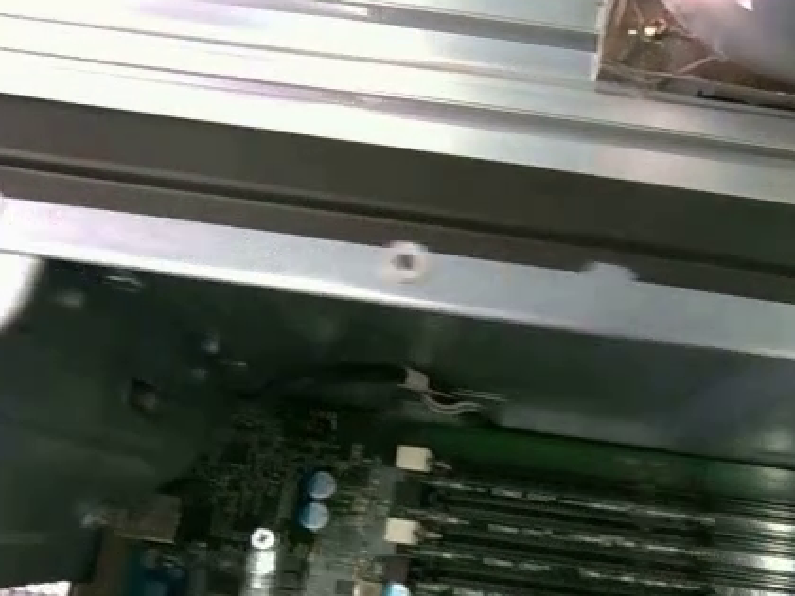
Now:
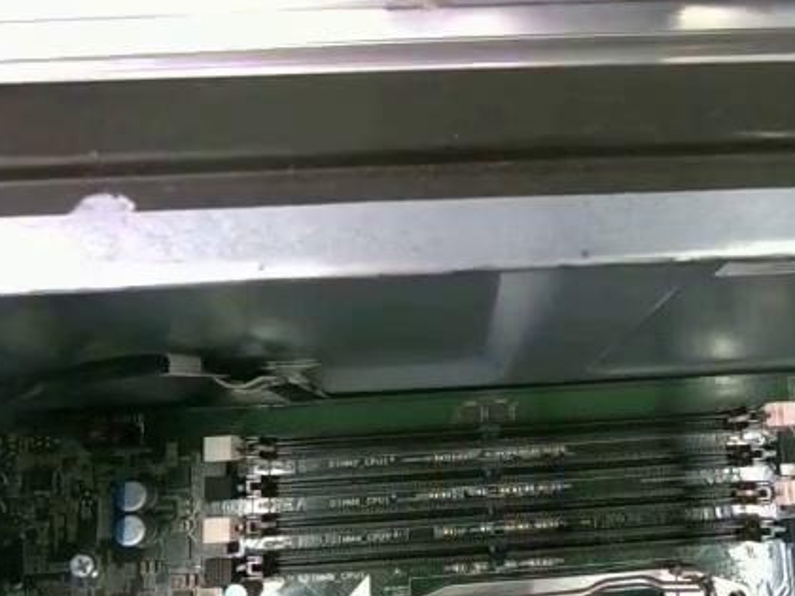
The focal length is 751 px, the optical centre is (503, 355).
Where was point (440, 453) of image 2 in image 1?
[597, 501]
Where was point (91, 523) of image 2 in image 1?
[274, 501]
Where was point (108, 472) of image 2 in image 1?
[297, 459]
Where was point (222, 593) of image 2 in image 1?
[382, 589]
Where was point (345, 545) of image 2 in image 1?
[500, 568]
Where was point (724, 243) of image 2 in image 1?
out of view
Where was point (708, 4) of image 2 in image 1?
out of view
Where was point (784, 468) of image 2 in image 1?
out of view
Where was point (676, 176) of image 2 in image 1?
out of view
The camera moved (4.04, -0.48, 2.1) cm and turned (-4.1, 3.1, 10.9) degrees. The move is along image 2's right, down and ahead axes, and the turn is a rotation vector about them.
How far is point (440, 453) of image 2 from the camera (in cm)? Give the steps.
Match in image 1: (597, 501)
Lens distortion: small
With the camera's turn undone = (597, 501) rotated by (4.1, -3.1, -10.9) degrees = (576, 429)
Shift in x = 576 − 440 = 136 px
Pixels from centre = 576 − 503 = 73 px
Depth = (focal length × move right − pixels from centre × move ahead) ÷ shift = (751 × 4.04 − 73 × 2.1) ÷ 136 = (3034.04 − 153.3) ÷ 136 = 2880.74 ÷ 136 = 21.2 cm
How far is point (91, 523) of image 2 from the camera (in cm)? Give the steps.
Match in image 1: (274, 501)
Lens distortion: small
With the camera's turn undone = (274, 501) rotated by (4.1, -3.1, -10.9) degrees = (259, 493)
Shift in x = 259 − 91 = 168 px
Pixels from centre = 259 − 503 = -244 px
Depth = (focal length × move right − pixels from centre × move ahead) ÷ shift = (751 × 4.04 − (-244) × 2.1) ÷ 168 = (3034.04 − (-512.4)) ÷ 168 = 3546.44 ÷ 168 = 21.1 cm
